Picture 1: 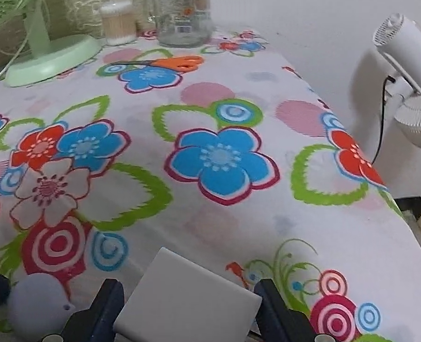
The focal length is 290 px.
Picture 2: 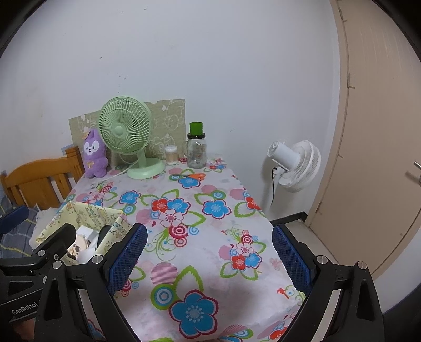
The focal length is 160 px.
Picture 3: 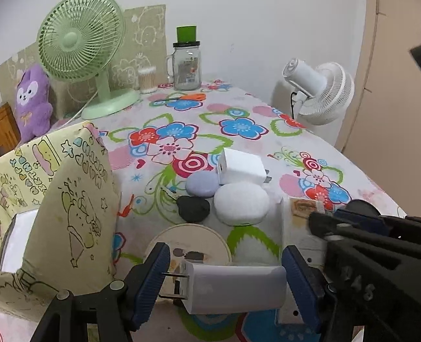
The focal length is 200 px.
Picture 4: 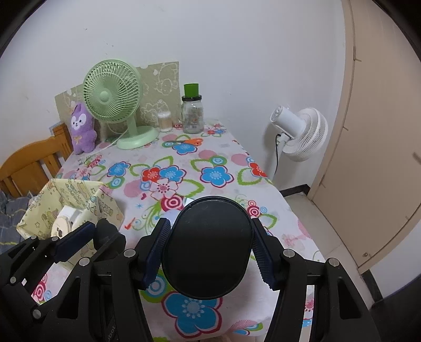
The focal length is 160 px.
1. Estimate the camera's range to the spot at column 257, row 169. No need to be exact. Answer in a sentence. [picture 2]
The distance between the lens and the spot at column 257, row 169 is 932 mm.
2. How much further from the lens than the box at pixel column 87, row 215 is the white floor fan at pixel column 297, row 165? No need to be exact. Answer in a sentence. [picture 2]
Behind the box at pixel column 87, row 215, at a greater camera distance, sits the white floor fan at pixel column 297, row 165, by 400 mm.
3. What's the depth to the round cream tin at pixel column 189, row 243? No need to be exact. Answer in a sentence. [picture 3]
From where the picture was taken, the round cream tin at pixel column 189, row 243 is about 161 mm away.
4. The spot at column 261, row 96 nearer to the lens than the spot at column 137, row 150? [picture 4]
No.
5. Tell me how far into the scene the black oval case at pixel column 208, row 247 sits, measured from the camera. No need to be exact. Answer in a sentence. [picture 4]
The distance between the camera and the black oval case at pixel column 208, row 247 comes out to 97 mm.
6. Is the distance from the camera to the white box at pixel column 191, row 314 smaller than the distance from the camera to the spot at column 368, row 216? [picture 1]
Yes.
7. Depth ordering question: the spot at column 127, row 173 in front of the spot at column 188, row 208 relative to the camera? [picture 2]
No.
